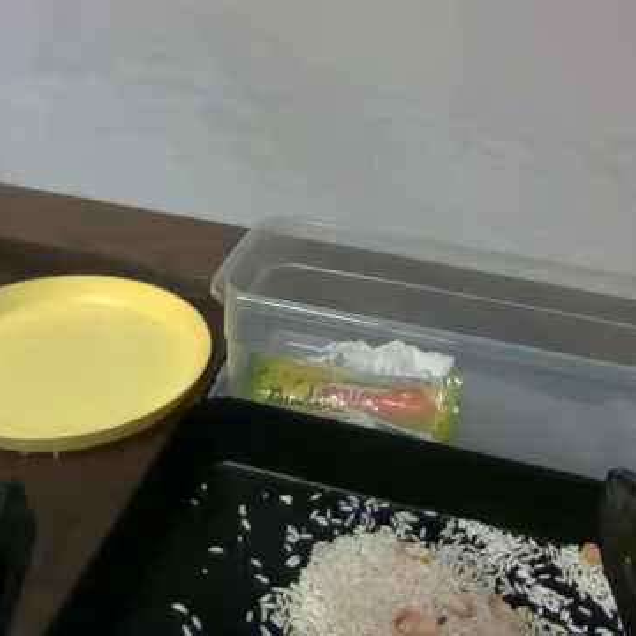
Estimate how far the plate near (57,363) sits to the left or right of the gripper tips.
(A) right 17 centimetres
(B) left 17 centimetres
B
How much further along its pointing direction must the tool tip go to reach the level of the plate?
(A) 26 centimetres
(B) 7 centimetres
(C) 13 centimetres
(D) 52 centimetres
A
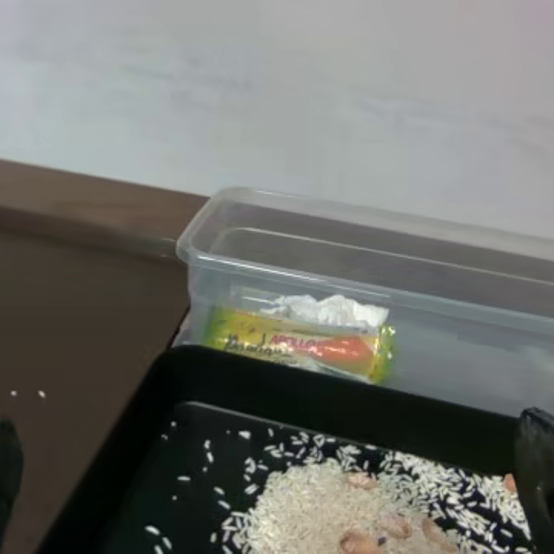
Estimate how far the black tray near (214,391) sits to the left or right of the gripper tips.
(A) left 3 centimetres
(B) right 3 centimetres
A
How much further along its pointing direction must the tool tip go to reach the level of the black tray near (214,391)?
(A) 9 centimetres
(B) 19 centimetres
B
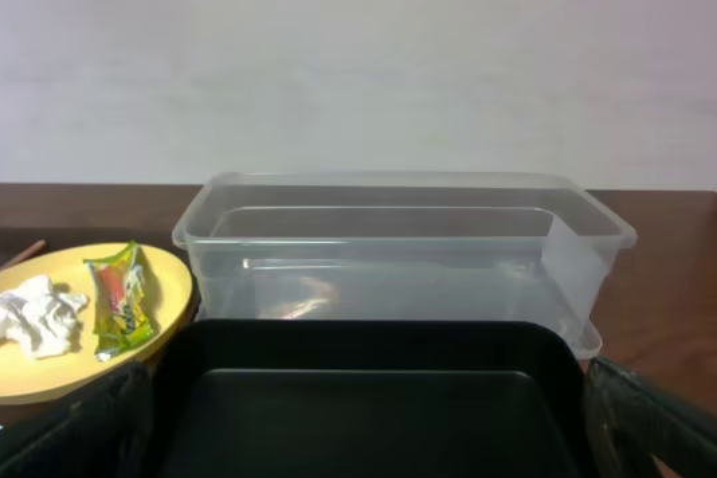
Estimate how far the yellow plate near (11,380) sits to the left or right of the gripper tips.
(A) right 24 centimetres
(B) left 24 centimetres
B
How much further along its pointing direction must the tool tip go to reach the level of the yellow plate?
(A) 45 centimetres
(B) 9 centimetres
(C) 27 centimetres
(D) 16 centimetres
D
